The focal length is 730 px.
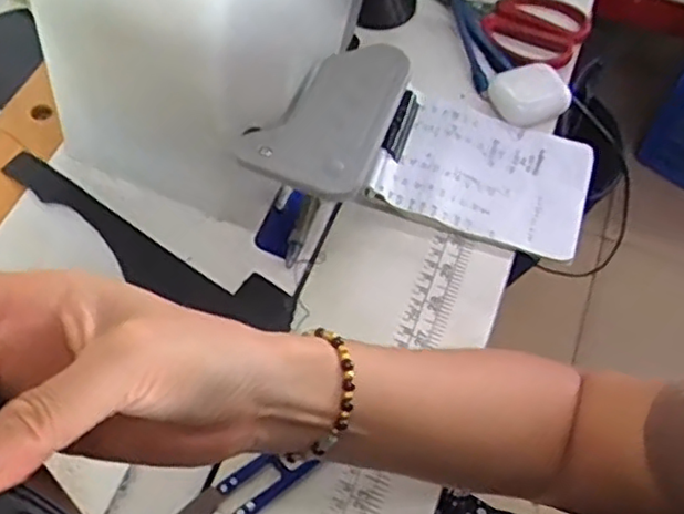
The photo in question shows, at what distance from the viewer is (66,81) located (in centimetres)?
40.4

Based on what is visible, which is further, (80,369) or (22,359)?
(22,359)

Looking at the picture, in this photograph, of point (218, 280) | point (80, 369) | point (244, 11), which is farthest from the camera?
point (218, 280)

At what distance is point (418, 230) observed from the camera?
0.49 metres

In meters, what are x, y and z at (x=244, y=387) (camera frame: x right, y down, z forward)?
(-0.033, 0.043, 0.242)

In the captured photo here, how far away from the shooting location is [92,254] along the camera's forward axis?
44.7 cm

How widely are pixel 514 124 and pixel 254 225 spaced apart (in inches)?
8.25

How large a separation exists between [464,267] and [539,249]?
0.166 ft

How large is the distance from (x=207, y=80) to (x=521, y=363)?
0.21 meters

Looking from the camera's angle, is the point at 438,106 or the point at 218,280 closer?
the point at 218,280

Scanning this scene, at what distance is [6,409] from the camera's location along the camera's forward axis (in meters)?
0.20

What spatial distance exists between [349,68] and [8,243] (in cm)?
23.1

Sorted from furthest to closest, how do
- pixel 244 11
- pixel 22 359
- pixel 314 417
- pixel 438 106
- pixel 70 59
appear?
pixel 438 106 > pixel 70 59 > pixel 244 11 > pixel 314 417 > pixel 22 359

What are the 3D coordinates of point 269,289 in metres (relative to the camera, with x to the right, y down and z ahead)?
(-0.045, 0.020, 0.457)

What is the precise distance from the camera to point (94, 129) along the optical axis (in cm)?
43.7

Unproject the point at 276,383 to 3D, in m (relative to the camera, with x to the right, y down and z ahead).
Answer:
(-0.023, 0.044, 0.256)

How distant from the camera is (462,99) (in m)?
0.55

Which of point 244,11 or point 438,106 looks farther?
point 438,106

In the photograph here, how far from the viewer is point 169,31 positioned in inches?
13.06

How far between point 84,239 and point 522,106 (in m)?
0.32

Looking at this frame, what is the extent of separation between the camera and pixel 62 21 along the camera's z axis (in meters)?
0.35

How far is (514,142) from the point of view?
534 millimetres

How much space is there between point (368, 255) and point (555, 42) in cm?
26.3
